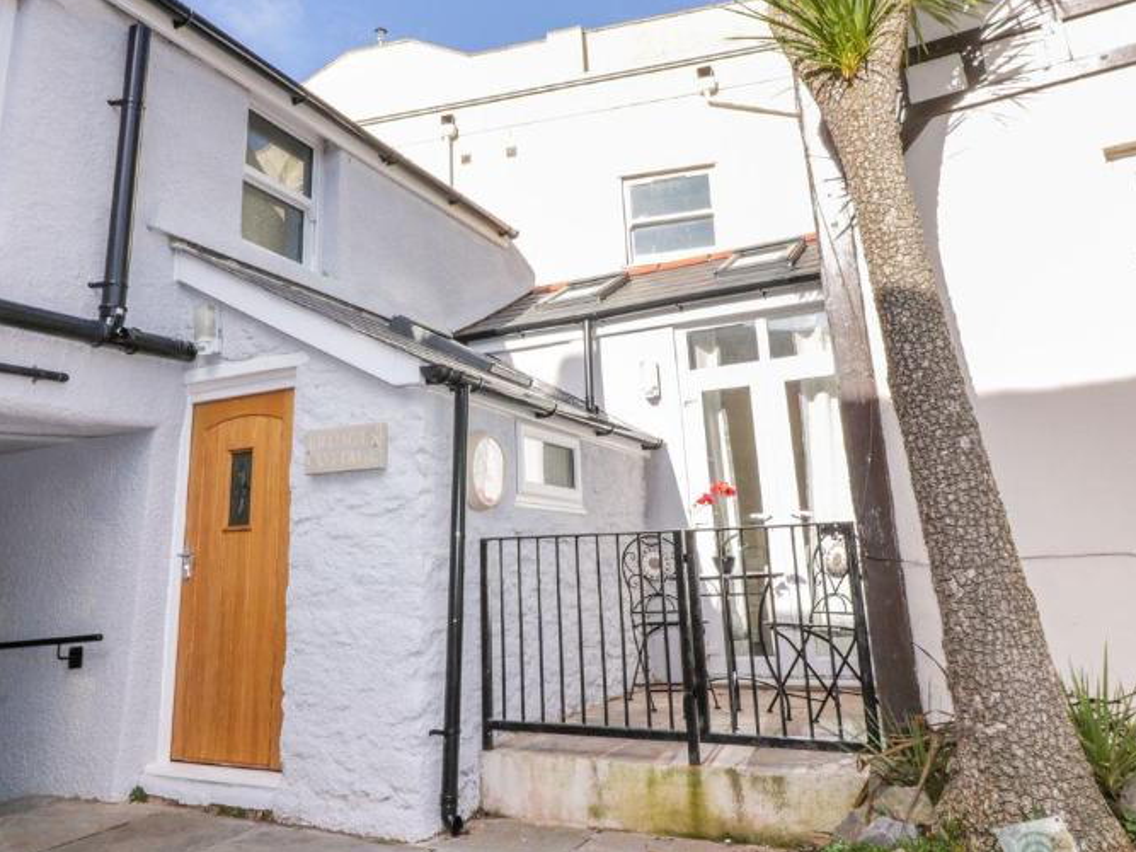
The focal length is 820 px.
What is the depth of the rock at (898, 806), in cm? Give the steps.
Opposite edges: (876, 794), (934, 819)
Physical span ≈ 26.0 cm
Apparent span = sqrt((934 - 876)^2 + (819 - 794)^2) = 63 px
Depth = focal length * physical span / apparent span = 820 * 26.0 / 63 = 338.4 cm
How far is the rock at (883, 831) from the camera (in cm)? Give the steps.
Opposite edges: (860, 829), (918, 839)
Physical span ≈ 23.1 cm
Apparent span = sqrt((918 - 860)^2 + (839 - 829)^2) = 59 px
Depth = focal length * physical span / apparent span = 820 * 23.1 / 59 = 321.1 cm
